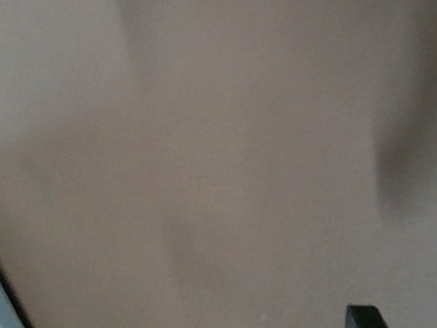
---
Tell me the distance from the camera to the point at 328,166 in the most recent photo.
~7.2 inches
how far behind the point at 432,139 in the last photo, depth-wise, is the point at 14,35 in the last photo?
~3.2 inches
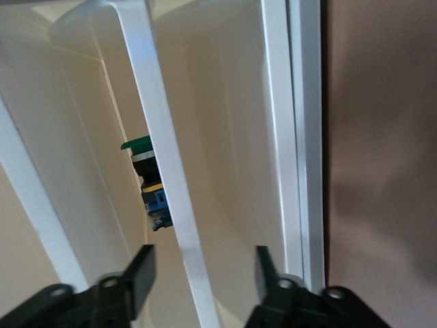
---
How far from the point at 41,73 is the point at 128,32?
~3.2 inches
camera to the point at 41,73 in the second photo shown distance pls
~6.1 inches
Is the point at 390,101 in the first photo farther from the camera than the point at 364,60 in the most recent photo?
yes
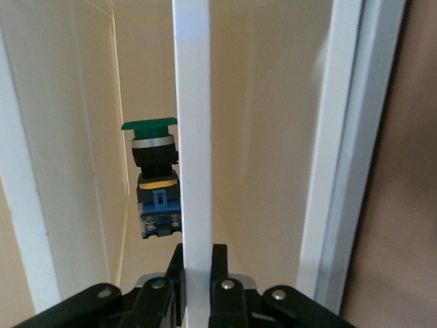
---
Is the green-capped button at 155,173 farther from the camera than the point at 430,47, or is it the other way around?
the green-capped button at 155,173
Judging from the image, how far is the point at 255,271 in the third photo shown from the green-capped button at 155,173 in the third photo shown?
~4.6 inches
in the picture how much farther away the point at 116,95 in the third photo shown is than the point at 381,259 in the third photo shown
~9.3 inches
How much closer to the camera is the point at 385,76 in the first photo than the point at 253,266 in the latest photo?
3.9 inches
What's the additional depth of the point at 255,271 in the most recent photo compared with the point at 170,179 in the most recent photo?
~1.5 inches
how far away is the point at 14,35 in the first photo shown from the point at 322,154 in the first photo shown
~5.4 inches
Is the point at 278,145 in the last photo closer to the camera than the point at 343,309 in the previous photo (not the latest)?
no
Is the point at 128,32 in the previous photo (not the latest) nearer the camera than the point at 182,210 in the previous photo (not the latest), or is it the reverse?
the point at 128,32 in the previous photo (not the latest)
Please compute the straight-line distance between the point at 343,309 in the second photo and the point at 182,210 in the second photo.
~3.2 inches
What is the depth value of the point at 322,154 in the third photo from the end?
~7.2 inches
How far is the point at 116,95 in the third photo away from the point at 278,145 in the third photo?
~10.3 inches
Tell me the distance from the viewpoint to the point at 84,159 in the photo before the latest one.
~7.8 inches
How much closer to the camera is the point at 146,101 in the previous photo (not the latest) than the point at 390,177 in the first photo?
2.1 inches
